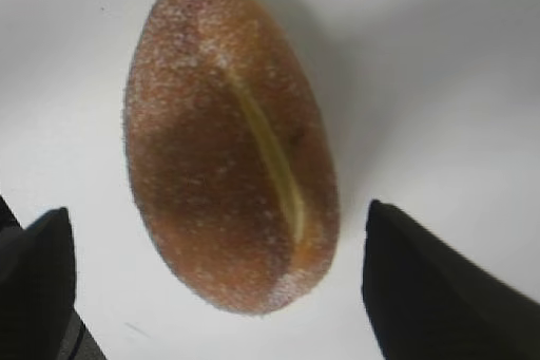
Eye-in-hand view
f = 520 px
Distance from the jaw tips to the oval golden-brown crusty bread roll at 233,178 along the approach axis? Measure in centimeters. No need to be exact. 2cm
